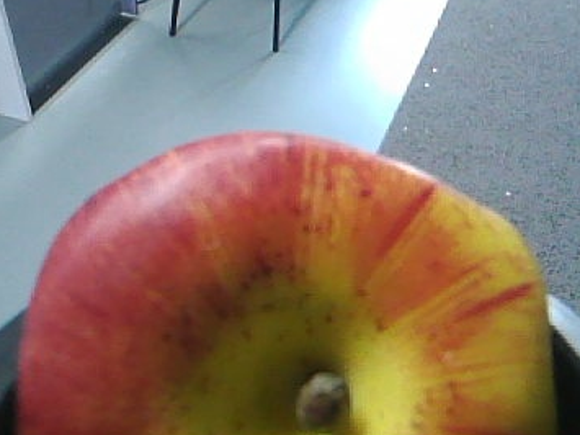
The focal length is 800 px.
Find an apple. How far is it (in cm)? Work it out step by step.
Position in the image: (288, 349)
Endpoints: (22, 345), (549, 345)
Apparent span = 549 − 22 = 527 px
Physical span ≈ 5.9 cm
Depth = focal length × physical span ÷ apparent span = 800 × 5.9 ÷ 527 = 9.0 cm
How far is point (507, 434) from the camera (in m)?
0.085
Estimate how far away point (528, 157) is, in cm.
81.0
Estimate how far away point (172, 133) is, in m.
2.238
